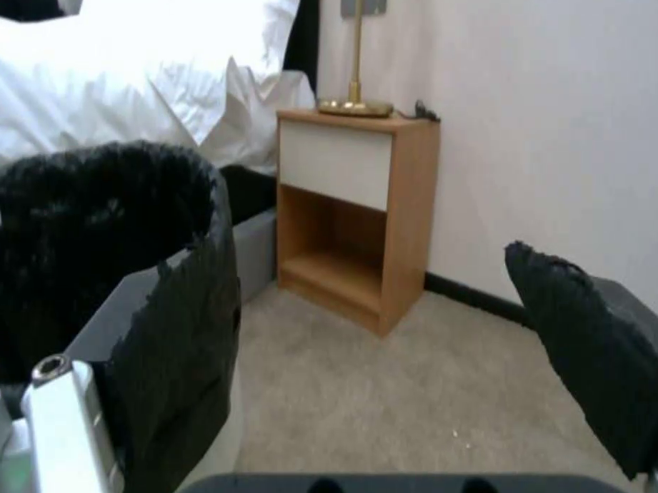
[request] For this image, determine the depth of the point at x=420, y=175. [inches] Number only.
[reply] 39.7
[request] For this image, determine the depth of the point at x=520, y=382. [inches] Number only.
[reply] 33.3
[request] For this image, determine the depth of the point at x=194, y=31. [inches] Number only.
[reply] 47.3
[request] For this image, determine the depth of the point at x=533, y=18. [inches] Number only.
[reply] 36.3
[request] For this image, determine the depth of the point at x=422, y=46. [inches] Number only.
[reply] 43.4
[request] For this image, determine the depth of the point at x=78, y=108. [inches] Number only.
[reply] 25.9
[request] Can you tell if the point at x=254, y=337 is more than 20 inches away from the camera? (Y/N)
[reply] Y
